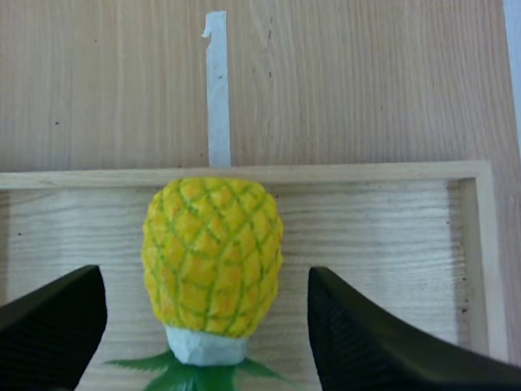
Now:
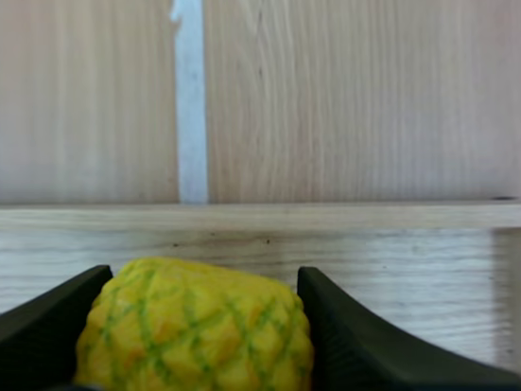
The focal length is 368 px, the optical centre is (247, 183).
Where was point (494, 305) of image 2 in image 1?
[451, 243]
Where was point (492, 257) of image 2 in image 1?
[447, 206]
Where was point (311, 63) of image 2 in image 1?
[308, 67]
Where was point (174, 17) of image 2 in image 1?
[205, 34]
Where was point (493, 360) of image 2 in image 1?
[452, 286]
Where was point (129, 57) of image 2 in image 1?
[172, 64]
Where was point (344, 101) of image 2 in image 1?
[333, 94]
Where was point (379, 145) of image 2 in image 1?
[360, 126]
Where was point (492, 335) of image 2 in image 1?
[450, 267]
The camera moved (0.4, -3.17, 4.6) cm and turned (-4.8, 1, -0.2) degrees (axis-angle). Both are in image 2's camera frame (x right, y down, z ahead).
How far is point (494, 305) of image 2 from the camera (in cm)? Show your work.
Same point in image 1: (451, 243)
Lens distortion: small
With the camera's turn undone = (451, 243) rotated by (4.8, -1, 0.2) degrees = (441, 212)
Disparity in y = 212 − 305 = -93 px
Pixels from centre = 212 − 183 = 29 px
Depth = (focal length × move down − pixels from centre × move ahead) / disparity = (368 × (-3.17) − 29 × 4.6) / (-93) = (-1166.56 − 133.4) / (-93) = -1299.96 / (-93) = 14.0 cm
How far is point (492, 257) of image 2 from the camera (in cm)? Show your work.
Same point in image 1: (447, 206)
Lens distortion: small
With the camera's turn undone = (447, 206) rotated by (4.8, -1, 0.2) degrees = (438, 176)
Disparity in y = 176 − 257 = -81 px
Pixels from centre = 176 − 183 = -7 px
Depth = (focal length × move down − pixels from centre × move ahead) / disparity = (368 × (-3.17) − (-7) × 4.6) / (-81) = (-1166.56 − (-32.2)) / (-81) = -1134.36 / (-81) = 14.0 cm
